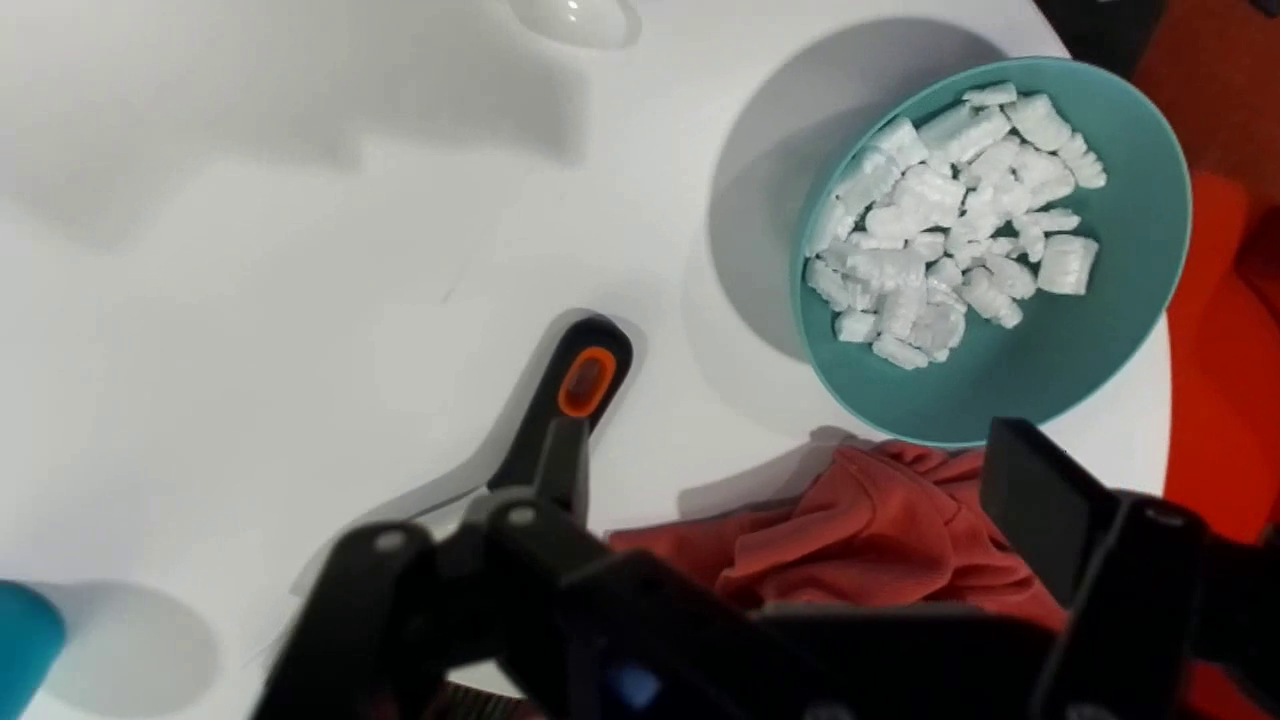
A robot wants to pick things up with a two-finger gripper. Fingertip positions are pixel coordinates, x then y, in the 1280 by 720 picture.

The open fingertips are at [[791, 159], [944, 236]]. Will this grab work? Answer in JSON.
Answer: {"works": true}

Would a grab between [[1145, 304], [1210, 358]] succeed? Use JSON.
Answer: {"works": false, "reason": "misses"}

